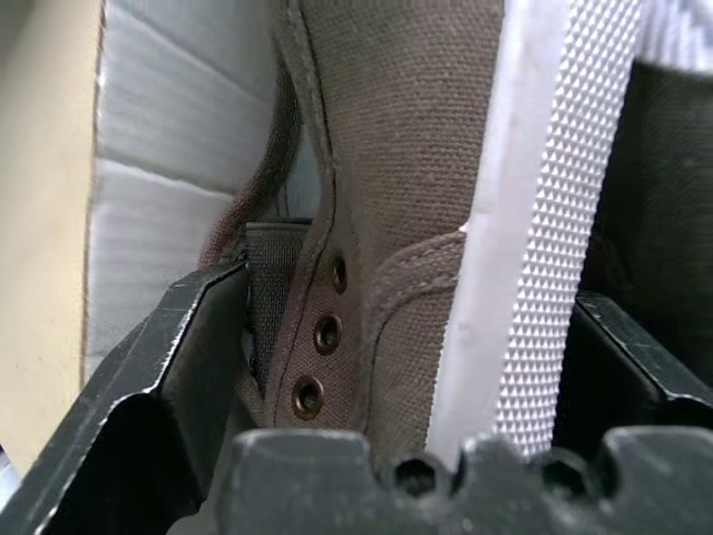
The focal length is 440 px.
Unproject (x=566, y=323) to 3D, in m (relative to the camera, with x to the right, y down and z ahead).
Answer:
(0.030, 0.008, 0.062)

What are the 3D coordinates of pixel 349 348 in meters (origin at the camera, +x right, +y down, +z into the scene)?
(-0.001, 0.016, 0.089)

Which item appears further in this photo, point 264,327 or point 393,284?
point 264,327

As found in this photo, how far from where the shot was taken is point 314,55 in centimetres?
7.8

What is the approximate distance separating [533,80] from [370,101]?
24 mm

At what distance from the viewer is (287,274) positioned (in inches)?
4.14

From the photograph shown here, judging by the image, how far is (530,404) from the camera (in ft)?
0.198

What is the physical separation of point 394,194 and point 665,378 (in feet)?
0.151

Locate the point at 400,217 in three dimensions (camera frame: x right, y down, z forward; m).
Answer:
(0.007, -0.007, 0.065)

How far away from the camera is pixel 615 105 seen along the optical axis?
6.2cm

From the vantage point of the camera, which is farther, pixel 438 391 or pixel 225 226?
pixel 225 226

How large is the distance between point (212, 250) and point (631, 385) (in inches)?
3.56

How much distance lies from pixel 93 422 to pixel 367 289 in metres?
0.043

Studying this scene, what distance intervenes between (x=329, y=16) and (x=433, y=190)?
37 mm

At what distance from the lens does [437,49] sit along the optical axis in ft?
0.198

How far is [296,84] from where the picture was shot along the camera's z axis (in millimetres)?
86

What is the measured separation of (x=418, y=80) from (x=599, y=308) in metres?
0.047

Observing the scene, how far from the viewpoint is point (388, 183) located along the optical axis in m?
0.066

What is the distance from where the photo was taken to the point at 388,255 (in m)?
0.067

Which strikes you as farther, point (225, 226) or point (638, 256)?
point (225, 226)

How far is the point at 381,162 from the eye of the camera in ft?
0.220
